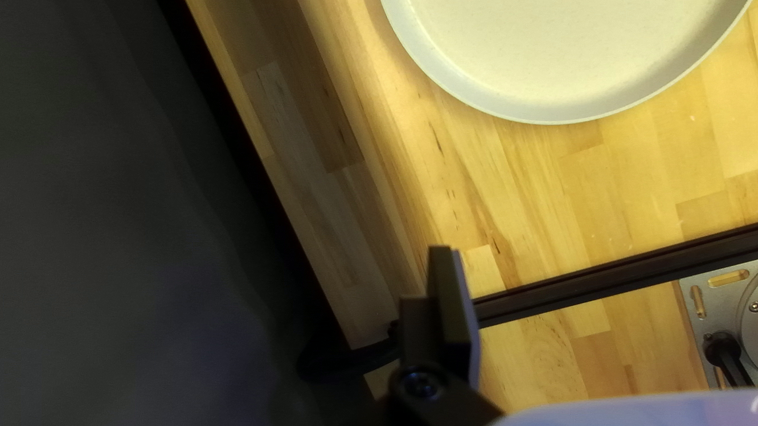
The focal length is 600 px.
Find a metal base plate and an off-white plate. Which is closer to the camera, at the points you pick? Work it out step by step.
Metal base plate: pixel (700, 316), depth: about 47.7 cm
Off-white plate: pixel (563, 29), depth: about 41.5 cm
Compare the depths: 41.5 < 47.7
Closer: off-white plate
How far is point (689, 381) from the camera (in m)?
0.504
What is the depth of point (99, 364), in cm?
42.5
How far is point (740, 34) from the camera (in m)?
0.397
